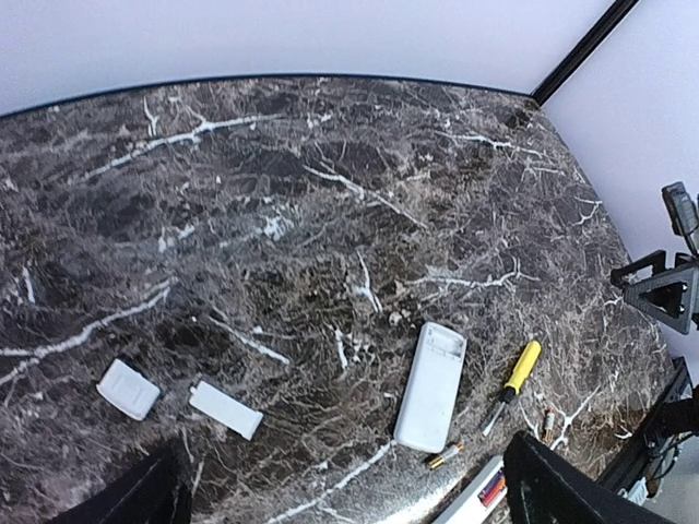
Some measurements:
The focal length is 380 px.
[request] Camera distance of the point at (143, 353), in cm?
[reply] That's 29.7 cm.
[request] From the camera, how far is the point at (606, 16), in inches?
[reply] 22.2 in from the camera.
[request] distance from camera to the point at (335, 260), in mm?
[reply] It's 399 mm away.
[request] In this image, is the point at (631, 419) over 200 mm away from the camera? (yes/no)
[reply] yes
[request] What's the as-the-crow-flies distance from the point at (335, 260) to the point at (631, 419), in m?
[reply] approx 0.553 m
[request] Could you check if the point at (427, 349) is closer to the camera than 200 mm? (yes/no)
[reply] no
